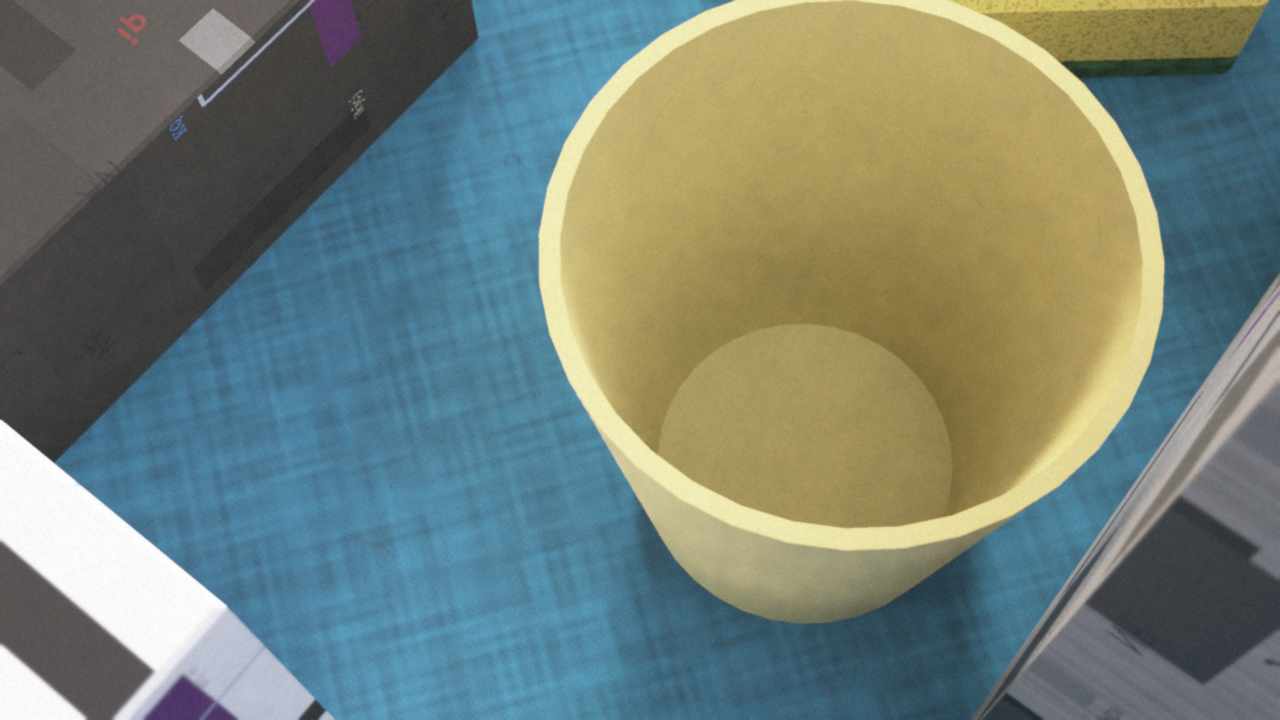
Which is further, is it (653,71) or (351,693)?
(351,693)

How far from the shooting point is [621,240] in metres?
0.292

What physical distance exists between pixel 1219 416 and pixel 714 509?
7.5 centimetres

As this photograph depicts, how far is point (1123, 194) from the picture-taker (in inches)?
10.29

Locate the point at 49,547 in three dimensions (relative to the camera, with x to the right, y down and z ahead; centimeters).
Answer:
(-6.0, 1.9, 18.1)

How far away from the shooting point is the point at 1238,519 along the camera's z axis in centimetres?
16.0

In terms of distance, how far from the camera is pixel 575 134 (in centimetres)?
26.5

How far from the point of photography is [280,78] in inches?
12.99

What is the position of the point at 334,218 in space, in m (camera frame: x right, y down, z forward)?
(-0.063, -0.029, 0.371)

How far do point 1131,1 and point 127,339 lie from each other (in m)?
0.207

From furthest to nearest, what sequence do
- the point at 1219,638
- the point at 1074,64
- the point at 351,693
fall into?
the point at 1074,64, the point at 351,693, the point at 1219,638

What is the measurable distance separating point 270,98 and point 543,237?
96mm

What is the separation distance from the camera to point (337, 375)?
35.8cm

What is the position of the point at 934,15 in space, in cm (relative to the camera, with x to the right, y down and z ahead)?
(4.5, -5.2, 27.2)

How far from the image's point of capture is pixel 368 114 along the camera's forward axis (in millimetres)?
367

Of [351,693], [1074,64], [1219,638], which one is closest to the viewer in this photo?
[1219,638]

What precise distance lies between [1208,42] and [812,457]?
12.0cm

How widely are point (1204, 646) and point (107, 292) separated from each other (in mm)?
214

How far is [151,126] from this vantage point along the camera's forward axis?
309 mm

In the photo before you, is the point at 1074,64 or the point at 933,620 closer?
the point at 933,620

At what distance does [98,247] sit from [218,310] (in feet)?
0.163

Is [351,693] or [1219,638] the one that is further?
[351,693]

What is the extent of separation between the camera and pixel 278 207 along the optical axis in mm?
360
